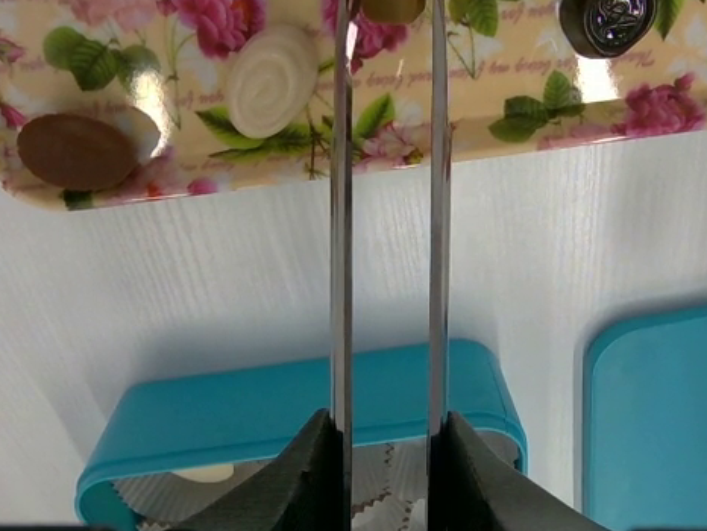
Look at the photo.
If this photo were mirrored left-to-right, would the white candy @ (272, 78) then appear to the right of the dark brown candy @ (73, 152)?
Answer:
no
If the picture were reflected across its vertical centre line, is the dark brown candy @ (73, 152) then to the right or left of the white candy @ (272, 78)?
Answer:
right
